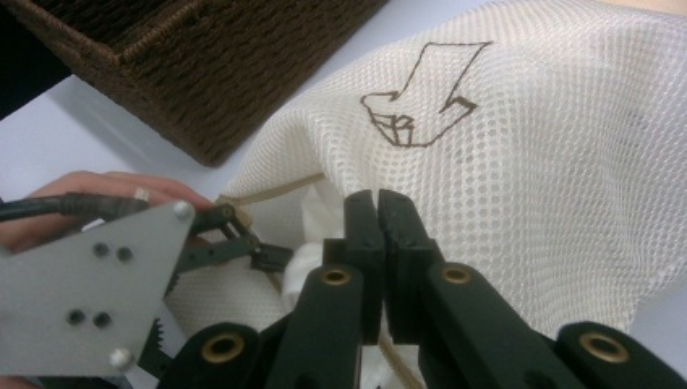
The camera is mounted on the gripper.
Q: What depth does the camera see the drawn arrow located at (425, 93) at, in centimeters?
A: around 16.6 centimetres
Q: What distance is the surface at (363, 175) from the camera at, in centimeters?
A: around 13.3 centimetres
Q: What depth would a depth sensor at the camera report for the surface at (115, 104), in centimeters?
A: around 36.8 centimetres
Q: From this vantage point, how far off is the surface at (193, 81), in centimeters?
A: around 24.5 centimetres
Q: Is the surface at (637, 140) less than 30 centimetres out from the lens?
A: yep
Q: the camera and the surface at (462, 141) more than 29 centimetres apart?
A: nope
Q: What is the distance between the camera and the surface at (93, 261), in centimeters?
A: around 11.2 centimetres
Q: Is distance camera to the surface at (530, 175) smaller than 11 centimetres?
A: nope
